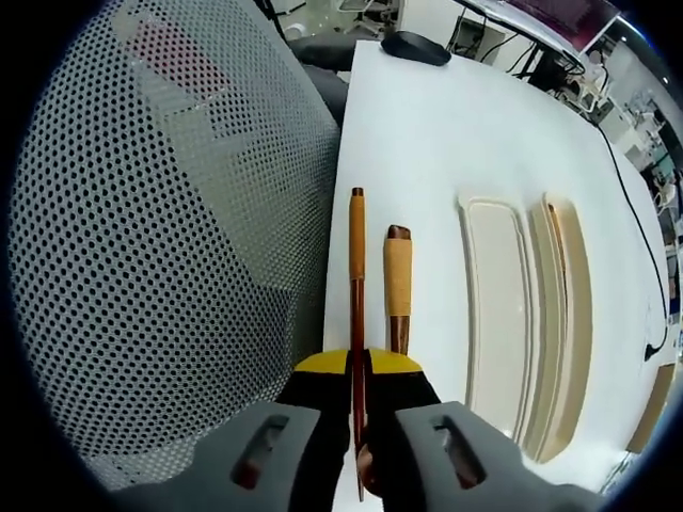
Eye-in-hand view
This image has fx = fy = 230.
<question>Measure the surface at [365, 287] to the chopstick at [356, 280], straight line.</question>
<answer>0.7 centimetres.</answer>
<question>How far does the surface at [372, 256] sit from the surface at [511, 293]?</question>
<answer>10.6 centimetres.</answer>
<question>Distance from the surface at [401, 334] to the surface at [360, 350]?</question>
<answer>2.6 centimetres.</answer>
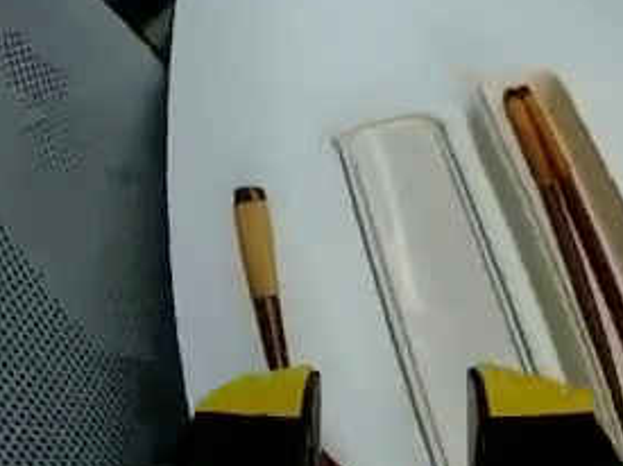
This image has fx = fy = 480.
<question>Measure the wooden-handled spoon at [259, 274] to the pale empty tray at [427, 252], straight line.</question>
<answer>7.7 centimetres.</answer>
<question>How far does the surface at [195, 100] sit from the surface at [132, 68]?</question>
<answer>4.2 centimetres.</answer>
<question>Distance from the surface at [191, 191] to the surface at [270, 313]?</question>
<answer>7.6 centimetres.</answer>
